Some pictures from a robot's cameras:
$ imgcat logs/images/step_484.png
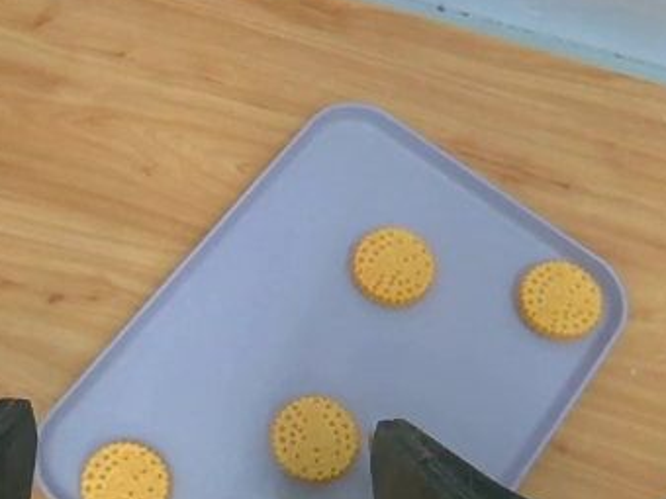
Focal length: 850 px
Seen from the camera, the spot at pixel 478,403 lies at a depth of 487 millimeters.
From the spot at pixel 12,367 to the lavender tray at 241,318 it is 134 millimeters.
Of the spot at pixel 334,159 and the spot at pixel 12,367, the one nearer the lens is the spot at pixel 12,367.
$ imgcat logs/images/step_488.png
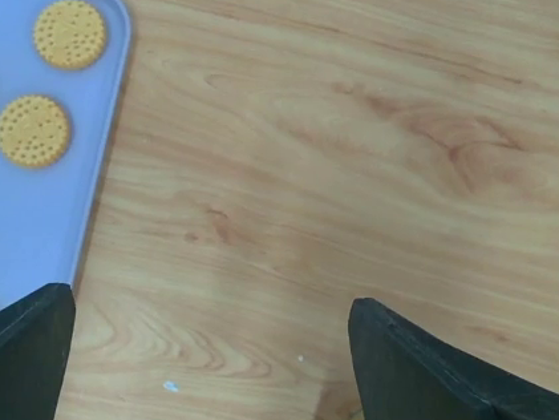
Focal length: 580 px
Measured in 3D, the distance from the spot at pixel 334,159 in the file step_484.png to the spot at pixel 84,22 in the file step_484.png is 190 millimeters.
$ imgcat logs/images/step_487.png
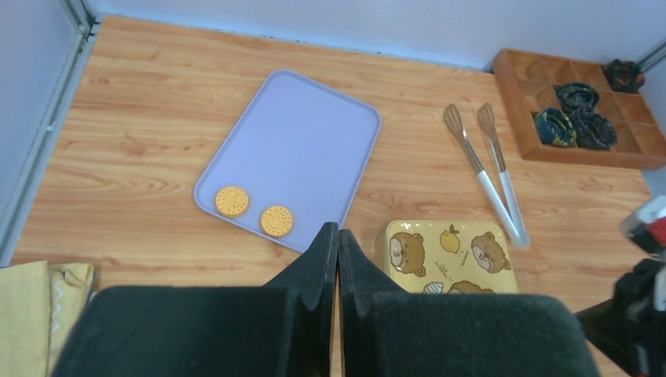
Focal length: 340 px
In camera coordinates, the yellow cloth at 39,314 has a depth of 355 millimeters.
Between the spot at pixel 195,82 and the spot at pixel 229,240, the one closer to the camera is the spot at pixel 229,240.
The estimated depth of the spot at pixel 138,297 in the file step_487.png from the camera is 33 millimeters.
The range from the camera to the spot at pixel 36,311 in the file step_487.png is 356 millimeters.
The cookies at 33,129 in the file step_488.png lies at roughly 363 millimeters from the camera.
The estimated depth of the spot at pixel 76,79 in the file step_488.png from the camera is 376 millimeters.
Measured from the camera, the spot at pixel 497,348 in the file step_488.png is 370 millimeters away.
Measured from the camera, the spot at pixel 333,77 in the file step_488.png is 389 millimeters away.
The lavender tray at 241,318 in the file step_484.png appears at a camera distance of 486 millimeters.
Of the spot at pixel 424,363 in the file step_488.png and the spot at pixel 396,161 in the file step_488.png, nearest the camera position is the spot at pixel 424,363 in the file step_488.png.
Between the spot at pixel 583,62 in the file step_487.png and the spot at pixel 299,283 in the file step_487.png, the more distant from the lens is the spot at pixel 583,62 in the file step_487.png.
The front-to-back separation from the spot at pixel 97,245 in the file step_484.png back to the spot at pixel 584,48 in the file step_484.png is 116 millimeters.
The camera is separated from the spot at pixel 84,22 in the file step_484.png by 557 millimeters.
